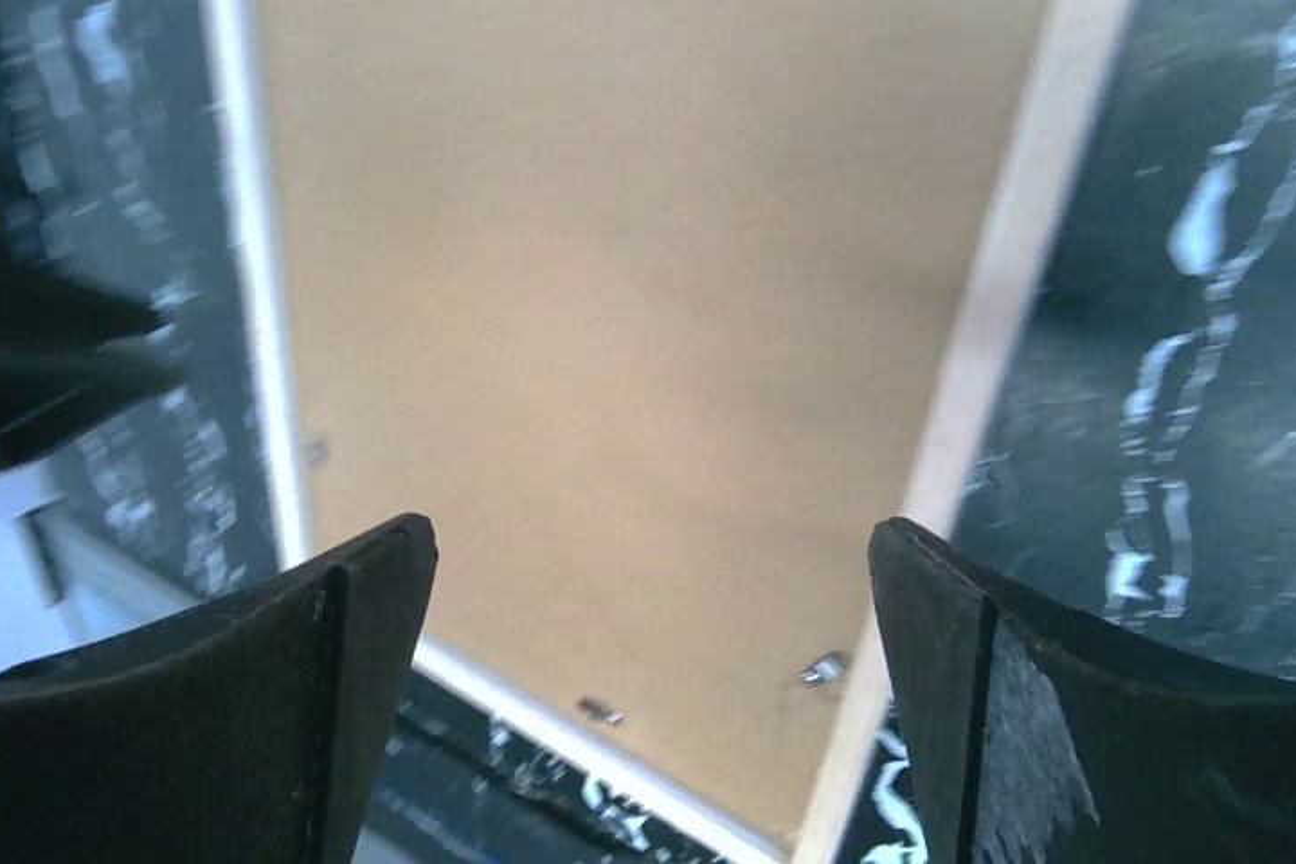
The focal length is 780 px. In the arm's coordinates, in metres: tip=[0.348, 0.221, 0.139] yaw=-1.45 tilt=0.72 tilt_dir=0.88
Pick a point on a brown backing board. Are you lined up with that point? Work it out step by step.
Brown backing board: pixel (632, 202)
Where the gripper would land, going straight down: (862, 372)
Error right in the image ≈ -0.086 m
Error up in the image ≈ 0.049 m
Image right, in the arm's axes = (cos(yaw), sin(yaw)) = (cos(-1.45), sin(-1.45)) = (0.121, -0.993)
Image up, in the arm's axes = (-sin(yaw), cos(yaw)) = (0.993, 0.121)
Move = error right × image right + error up × image up = -0.086 × (0.121, -0.993) + 0.049 × (0.993, 0.121) = (0.038, 0.091) m
Target = tip + move = (0.348, 0.221) + (0.038, 0.091) = (0.386, 0.312) m
Distance to move = √(0.038² + 0.091²) = 0.099 m
Lined up (within 0.02 m)? 0.099 ≥ 0.02, so no
